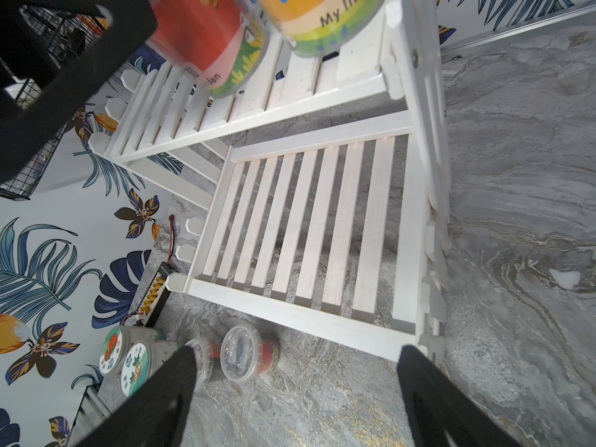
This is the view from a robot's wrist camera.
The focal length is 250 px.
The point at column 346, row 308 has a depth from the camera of 232 mm.
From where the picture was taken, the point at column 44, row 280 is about 571 mm away.
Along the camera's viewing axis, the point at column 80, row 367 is 622 mm out.
